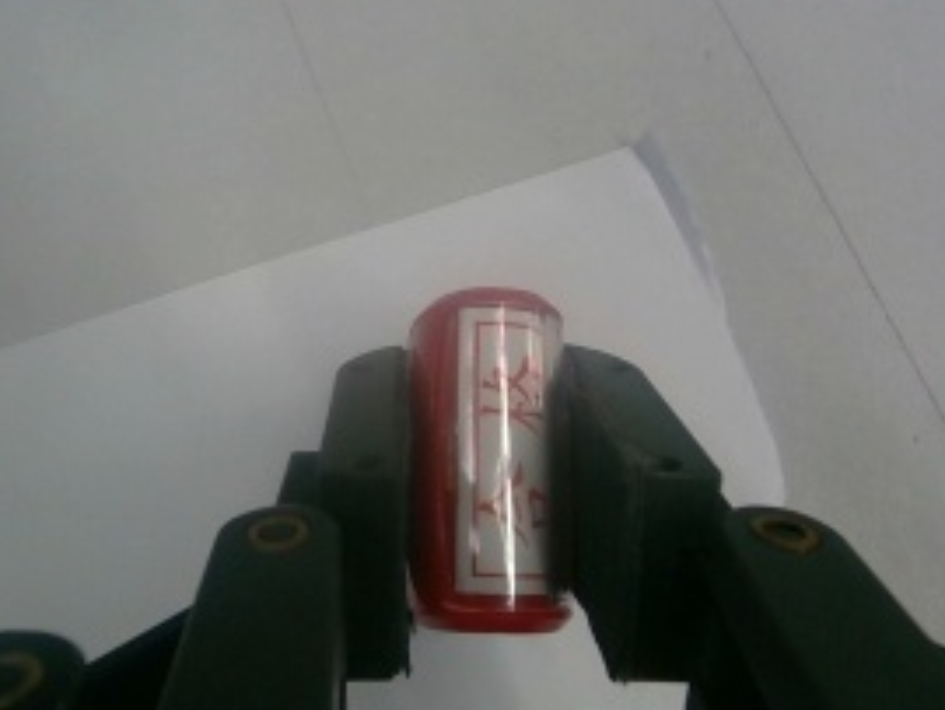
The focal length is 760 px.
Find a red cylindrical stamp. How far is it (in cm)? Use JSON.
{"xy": [484, 334], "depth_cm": 9.5}
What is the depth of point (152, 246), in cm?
14.7
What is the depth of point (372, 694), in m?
0.13
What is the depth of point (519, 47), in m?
0.16
